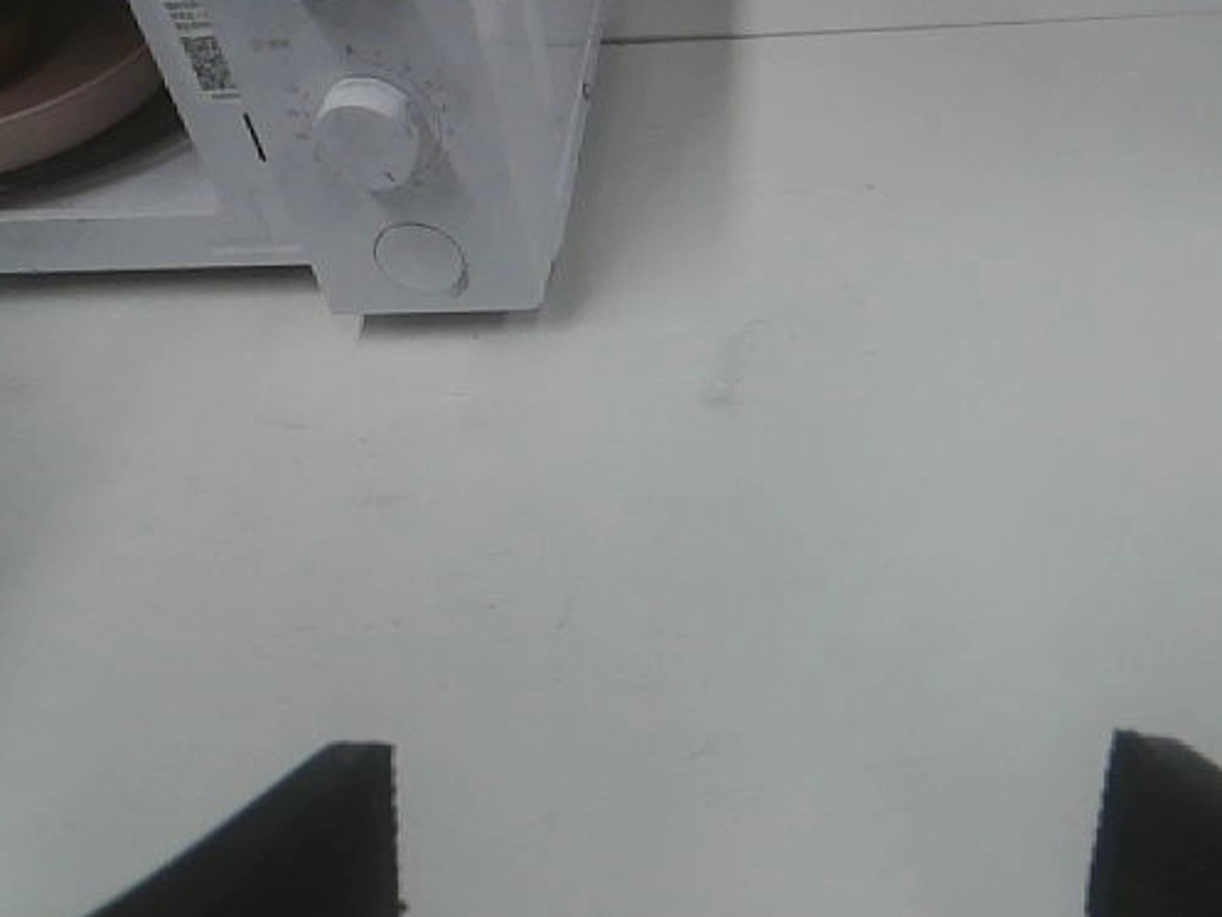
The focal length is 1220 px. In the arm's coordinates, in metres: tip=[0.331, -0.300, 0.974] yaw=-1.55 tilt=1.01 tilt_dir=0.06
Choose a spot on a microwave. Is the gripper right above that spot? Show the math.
Microwave: pixel (485, 111)
Where the gripper would land: below the picture
Gap right in the picture: about -0.098 m
Gap up in the picture: about 0.339 m
Picture right, in the arm's axes = (cos(yaw), sin(yaw)) = (cos(-1.55), sin(-1.55)) = (0.021, -1.000)
Picture up, in the arm's axes = (-sin(yaw), cos(yaw)) = (1.000, 0.021)
Move = gap right * picture right + gap up * picture up = -0.098 * (0.021, -1.000) + 0.339 * (1.000, 0.021) = (0.337, 0.105) m
New position = tip + move = (0.331, -0.300) + (0.337, 0.105) = (0.668, -0.195) m
Distance to move = sqrt(0.337^2 + 0.105^2) = 0.353 m
Lined up (within 0.02 m)? 0.353 >= 0.02, so no
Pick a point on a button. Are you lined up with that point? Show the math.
Button: pixel (416, 261)
Where the gripper would land: below the picture
Gap right in the picture: about -0.140 m
Gap up in the picture: about 0.335 m
Picture right, in the arm's axes = (cos(yaw), sin(yaw)) = (cos(-1.55), sin(-1.55)) = (0.021, -1.000)
Picture up, in the arm's axes = (-sin(yaw), cos(yaw)) = (1.000, 0.021)
Move = gap right * picture right + gap up * picture up = -0.140 * (0.021, -1.000) + 0.335 * (1.000, 0.021) = (0.332, 0.147) m
New position = tip + move = (0.331, -0.300) + (0.332, 0.147) = (0.663, -0.153) m
Distance to move = sqrt(0.332^2 + 0.147^2) = 0.363 m
Lined up (within 0.02 m)? 0.363 >= 0.02, so no
